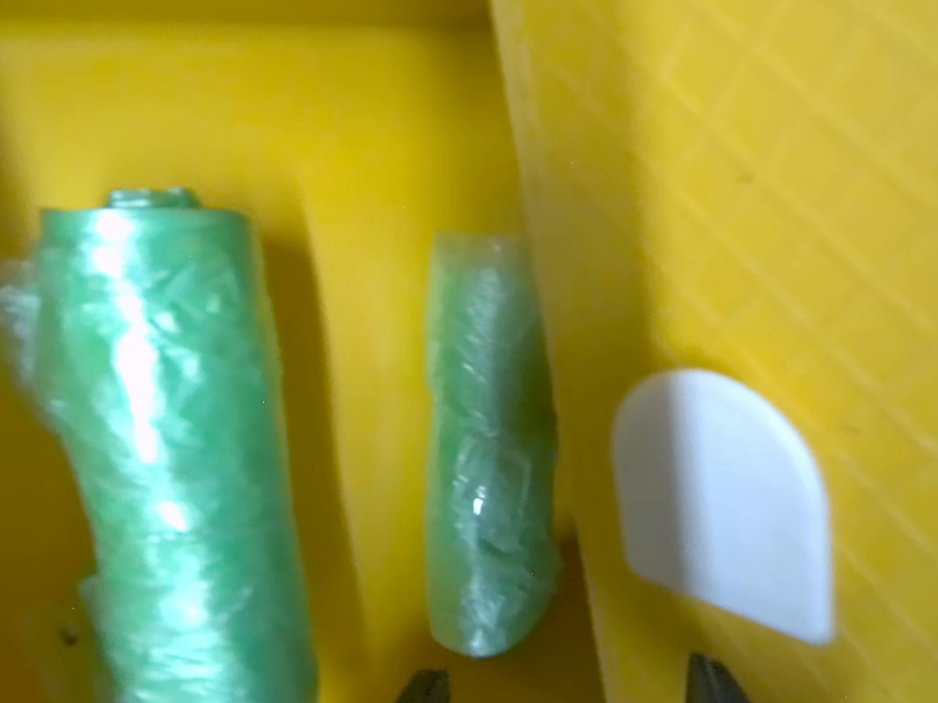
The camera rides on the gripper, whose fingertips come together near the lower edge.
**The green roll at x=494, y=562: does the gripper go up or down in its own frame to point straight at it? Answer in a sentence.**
For pointing at the green roll at x=494, y=562, the required vertical shift in the gripper frame is down.

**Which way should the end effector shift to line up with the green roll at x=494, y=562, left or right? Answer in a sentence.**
To grasp the green roll at x=494, y=562, the jaws have to slide left.

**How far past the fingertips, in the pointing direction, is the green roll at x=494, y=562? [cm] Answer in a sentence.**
For the fingertips to be even with the green roll at x=494, y=562, the arm must advance 5.9 cm.

